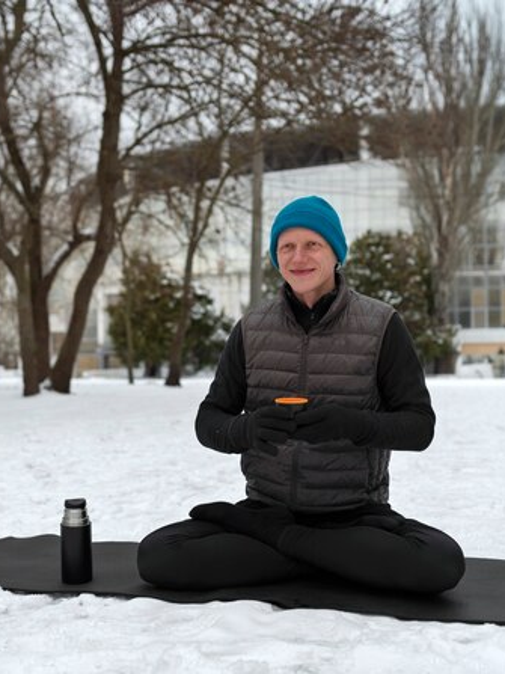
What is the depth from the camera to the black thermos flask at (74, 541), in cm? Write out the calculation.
Edges: (74, 498), (77, 585)
True span parallel to the image plane ≈ 37.7 cm
Span in pixels = √((77 - 74)² + (585 - 498)²) = 87 px
Focal length ≈ 860 px
Distance from the camera = focal length × true span / span in pixels = 860 × 37.7 / 87 = 372.7 cm
